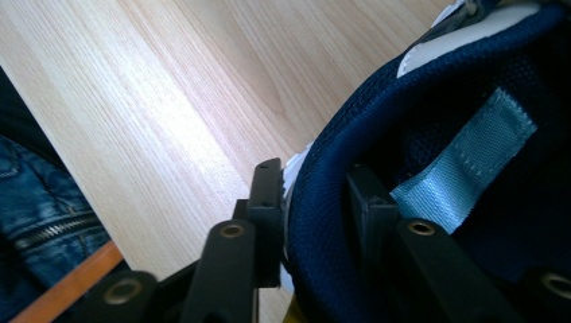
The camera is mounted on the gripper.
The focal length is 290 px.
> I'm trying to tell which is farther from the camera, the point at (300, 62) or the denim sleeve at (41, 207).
The denim sleeve at (41, 207)
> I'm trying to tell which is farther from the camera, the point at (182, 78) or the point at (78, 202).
The point at (78, 202)
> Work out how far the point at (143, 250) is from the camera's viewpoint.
6.5 inches
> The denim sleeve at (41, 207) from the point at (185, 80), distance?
5.9 inches
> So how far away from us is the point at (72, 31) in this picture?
7.0 inches
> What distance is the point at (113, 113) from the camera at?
6.8 inches
